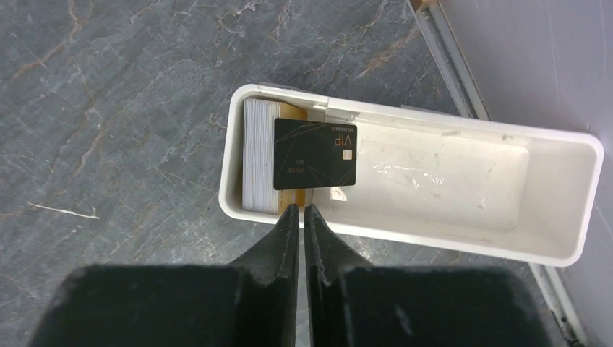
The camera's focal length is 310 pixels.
(1) Which way does the white oblong plastic tray at (476, 186) travel if it's shoved outward, away from the photo's middle, left or right?
Solution: Right
(2) Which half of a non-mirrored copy of this photo contains the part of the white oblong plastic tray at (476, 186), left or right?
Solution: Right
